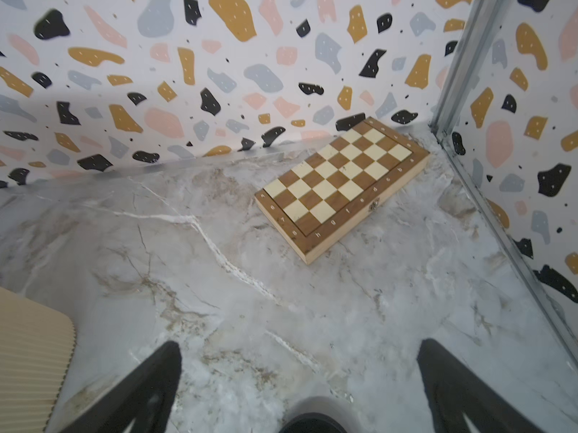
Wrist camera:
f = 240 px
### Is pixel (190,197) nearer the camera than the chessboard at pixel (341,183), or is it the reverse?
chessboard at pixel (341,183)

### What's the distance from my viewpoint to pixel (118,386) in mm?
73

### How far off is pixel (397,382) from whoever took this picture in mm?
233

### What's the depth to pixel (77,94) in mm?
392

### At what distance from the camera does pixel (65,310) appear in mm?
330

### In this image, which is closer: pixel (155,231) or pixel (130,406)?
pixel (130,406)

